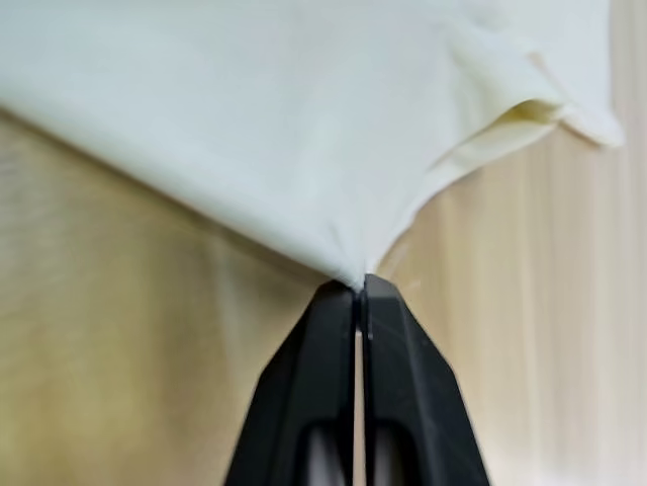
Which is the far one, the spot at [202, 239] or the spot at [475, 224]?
the spot at [475, 224]
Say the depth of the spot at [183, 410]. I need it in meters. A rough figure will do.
0.10 meters
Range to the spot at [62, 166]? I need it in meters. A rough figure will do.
0.09 meters
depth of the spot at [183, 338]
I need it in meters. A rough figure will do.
0.09 meters
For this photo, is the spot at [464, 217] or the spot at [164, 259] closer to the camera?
the spot at [164, 259]
